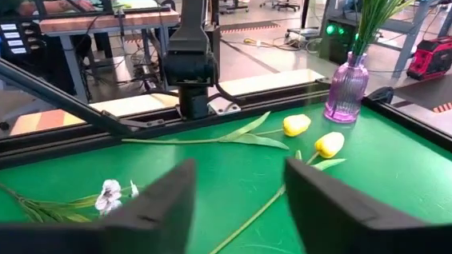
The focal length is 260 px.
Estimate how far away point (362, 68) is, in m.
0.475
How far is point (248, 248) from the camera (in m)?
0.289
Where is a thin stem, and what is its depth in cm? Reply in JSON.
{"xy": [234, 236], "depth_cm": 30.2}
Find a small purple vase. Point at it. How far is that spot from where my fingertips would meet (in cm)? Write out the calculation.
Where the fingertips would meet: at (237, 172), depth ≈ 10.9 cm
Small purple vase: at (350, 81), depth ≈ 47.8 cm
Forward = object depth − fingertip depth = 47.8 − 10.9 = 36.9 cm
Right of the fingertips ≈ 24.6 cm
Down from the fingertips ≈ -10.5 cm
Straight-line distance = √(forward² + right² + down²) = √(36.9² + 24.6² + (-10.5)²) = 45.6 cm
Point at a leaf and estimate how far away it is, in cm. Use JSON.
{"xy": [232, 136], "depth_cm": 46.9}
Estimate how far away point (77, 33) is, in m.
1.499
